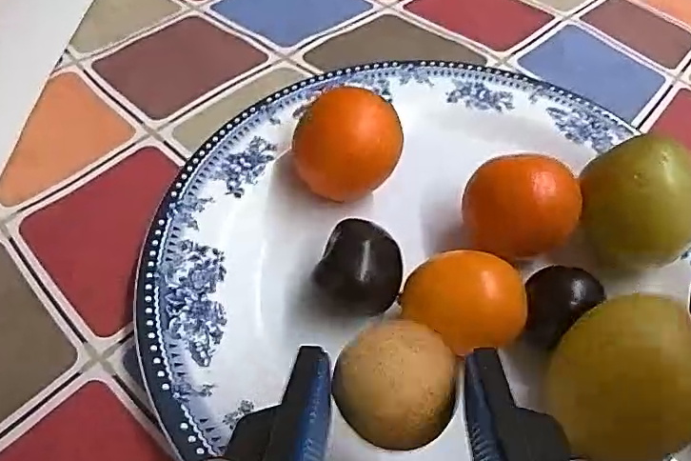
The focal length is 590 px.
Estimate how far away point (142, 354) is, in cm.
15.5
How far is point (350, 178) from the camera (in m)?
0.20
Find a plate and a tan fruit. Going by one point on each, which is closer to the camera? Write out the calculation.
Plate: pixel (213, 256), depth ≈ 18.5 cm
Tan fruit: pixel (397, 396), depth ≈ 11.0 cm
Depths: 11.0 < 18.5
Closer to the camera: tan fruit
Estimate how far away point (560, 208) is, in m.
0.18
